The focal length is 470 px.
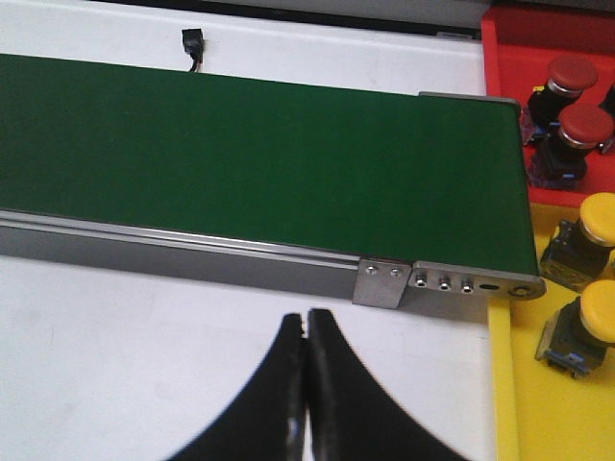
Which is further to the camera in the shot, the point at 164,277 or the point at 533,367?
the point at 164,277

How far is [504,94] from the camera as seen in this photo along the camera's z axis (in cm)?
47.3

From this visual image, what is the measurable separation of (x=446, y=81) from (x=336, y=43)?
0.124 m

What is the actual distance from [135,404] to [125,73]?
25.3cm

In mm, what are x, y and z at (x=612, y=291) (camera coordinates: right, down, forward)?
(177, 41, 275)

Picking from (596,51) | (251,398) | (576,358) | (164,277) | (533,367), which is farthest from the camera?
(596,51)

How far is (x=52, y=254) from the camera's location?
0.364m

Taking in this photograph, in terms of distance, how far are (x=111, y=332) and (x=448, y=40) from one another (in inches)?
17.35

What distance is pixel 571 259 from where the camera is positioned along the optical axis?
0.336 metres

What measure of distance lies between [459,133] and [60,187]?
28.7cm

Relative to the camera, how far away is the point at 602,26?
478 millimetres

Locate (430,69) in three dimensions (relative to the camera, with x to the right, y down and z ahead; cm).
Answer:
(13.1, -15.6, 49.4)

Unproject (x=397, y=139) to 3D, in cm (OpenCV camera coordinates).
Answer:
(6.9, -5.9, 35.0)

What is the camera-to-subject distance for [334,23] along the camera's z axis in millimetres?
536

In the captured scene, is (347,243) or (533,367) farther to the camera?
(533,367)

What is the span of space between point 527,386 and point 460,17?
1.240ft

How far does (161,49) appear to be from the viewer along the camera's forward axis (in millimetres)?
511

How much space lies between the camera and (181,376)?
0.328 m

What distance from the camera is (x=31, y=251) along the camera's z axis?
14.27 inches

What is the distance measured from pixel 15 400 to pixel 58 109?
21.1cm

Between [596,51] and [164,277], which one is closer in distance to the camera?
[164,277]

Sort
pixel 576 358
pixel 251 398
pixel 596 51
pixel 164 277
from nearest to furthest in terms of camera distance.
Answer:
pixel 251 398 < pixel 576 358 < pixel 164 277 < pixel 596 51

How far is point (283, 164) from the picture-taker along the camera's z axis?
337mm
